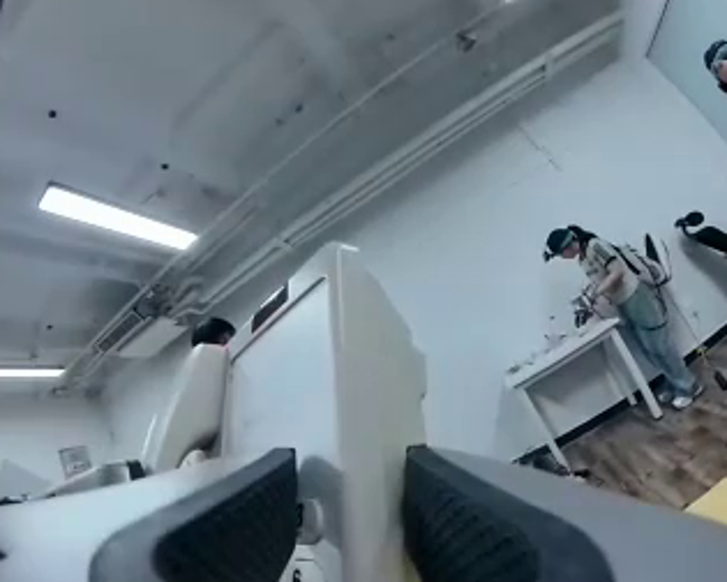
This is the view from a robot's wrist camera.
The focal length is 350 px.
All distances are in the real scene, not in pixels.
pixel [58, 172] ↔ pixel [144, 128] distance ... 0.87 m
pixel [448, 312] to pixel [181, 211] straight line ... 3.06 m
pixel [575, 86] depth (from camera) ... 2.97 m
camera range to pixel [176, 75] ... 2.31 m
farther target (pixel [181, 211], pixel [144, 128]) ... pixel [181, 211]
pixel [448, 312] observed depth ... 3.23 m
